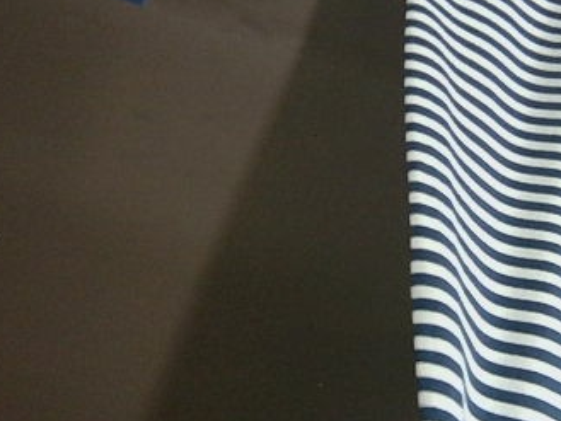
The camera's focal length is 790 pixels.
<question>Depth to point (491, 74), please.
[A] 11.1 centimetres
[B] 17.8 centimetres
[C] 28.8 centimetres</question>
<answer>C</answer>
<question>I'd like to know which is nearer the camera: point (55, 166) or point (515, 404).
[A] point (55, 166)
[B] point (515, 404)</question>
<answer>B</answer>
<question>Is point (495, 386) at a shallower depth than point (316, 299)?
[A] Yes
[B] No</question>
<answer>A</answer>
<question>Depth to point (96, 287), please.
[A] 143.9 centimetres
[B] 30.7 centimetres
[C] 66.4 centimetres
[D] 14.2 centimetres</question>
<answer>B</answer>
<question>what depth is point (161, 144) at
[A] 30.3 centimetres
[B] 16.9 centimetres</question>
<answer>A</answer>
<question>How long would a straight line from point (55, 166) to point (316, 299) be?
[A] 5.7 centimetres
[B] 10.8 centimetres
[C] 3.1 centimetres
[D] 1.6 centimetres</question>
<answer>B</answer>
